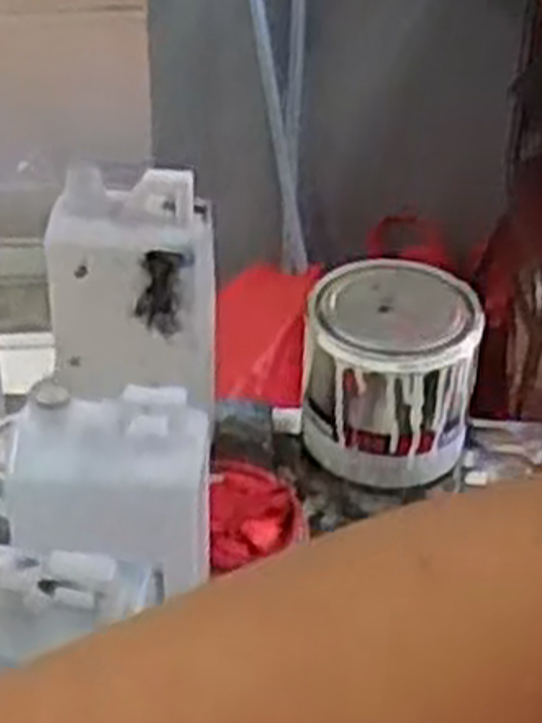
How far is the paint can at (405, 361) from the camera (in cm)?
83.7
